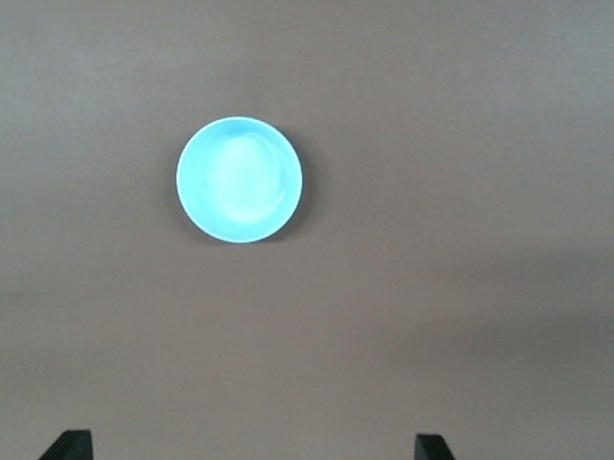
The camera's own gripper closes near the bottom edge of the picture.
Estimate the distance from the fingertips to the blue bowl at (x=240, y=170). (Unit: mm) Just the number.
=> 421
